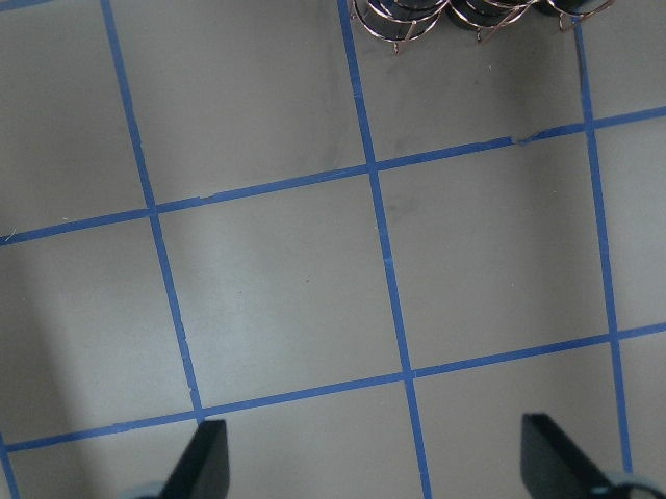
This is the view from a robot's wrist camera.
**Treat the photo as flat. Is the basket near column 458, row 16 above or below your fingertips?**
The basket near column 458, row 16 appears above the fingertips in the photo.

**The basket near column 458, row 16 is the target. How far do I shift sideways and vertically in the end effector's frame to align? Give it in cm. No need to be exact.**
Move 10 cm to the right and 25 cm up.

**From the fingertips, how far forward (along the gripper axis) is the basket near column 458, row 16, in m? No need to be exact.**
Close to 0.32 m.

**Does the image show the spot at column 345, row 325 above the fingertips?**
Yes.

